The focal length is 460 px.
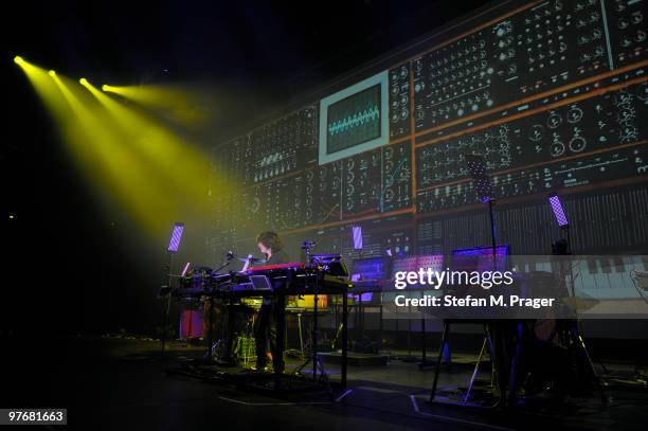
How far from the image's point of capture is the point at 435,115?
653 centimetres

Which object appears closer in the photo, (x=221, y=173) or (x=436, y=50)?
(x=436, y=50)

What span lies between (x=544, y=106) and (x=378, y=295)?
10.6 feet

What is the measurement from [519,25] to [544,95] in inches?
41.7

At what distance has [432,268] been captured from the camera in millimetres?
5445

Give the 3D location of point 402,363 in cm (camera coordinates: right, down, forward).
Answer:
(95, 178, 552)

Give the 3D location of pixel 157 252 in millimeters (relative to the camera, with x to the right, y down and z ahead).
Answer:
(-4117, 915, 11336)

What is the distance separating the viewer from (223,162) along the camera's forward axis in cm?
1105

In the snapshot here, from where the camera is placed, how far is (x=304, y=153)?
8.80 m

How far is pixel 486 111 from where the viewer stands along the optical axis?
593cm

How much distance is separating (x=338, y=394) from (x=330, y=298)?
3612mm

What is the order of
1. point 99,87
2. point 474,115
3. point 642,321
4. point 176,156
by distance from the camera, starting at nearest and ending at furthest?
point 642,321 → point 474,115 → point 99,87 → point 176,156

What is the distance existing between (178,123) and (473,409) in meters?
9.99

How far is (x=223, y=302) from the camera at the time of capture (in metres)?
5.84

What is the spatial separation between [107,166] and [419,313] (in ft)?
28.8

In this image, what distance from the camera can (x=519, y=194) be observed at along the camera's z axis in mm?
5477

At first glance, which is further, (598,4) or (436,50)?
(436,50)

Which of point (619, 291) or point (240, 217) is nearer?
point (619, 291)

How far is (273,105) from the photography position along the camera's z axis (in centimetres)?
986

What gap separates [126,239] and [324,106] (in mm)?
6155

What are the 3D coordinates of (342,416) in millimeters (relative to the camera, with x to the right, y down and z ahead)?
(110, 1191, 2719)

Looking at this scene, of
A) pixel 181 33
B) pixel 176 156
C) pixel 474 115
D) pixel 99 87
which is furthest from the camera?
pixel 176 156

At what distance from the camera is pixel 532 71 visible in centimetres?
555
